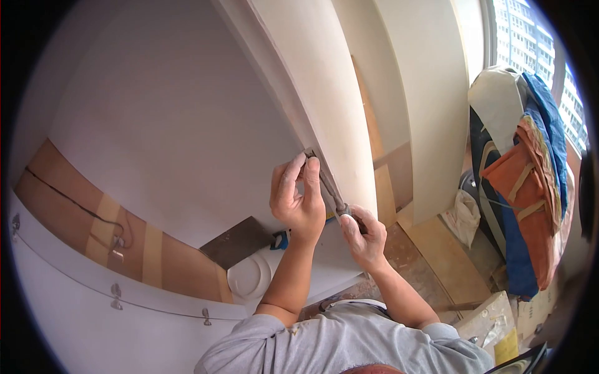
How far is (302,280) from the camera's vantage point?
0.366 meters

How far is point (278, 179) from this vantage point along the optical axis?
28.8 cm

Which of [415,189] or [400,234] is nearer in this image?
[415,189]

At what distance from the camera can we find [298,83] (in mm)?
186

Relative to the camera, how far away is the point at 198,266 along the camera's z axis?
1178mm

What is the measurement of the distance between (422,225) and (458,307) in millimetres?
832

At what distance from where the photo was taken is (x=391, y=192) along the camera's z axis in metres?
1.325

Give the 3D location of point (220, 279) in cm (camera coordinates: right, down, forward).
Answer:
(-62.1, 66.4, 128.3)

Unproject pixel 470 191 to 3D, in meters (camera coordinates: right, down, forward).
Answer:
(1.617, -0.022, 1.297)

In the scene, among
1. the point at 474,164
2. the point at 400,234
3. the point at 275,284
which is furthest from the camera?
the point at 400,234

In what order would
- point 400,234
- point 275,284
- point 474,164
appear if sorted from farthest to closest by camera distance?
point 400,234
point 474,164
point 275,284

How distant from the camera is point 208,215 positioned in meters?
1.288

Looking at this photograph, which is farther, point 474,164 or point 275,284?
point 474,164

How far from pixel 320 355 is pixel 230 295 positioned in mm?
1380

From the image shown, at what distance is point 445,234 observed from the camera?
128.2 cm

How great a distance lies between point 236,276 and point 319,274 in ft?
2.168

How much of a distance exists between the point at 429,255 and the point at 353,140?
1532 millimetres

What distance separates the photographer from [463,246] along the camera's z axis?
1.154m

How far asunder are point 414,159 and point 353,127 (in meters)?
0.941

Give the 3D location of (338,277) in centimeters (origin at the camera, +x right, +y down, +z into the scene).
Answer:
(27.0, 60.2, 125.9)

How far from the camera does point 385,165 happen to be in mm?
1167

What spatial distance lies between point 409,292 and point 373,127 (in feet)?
2.856
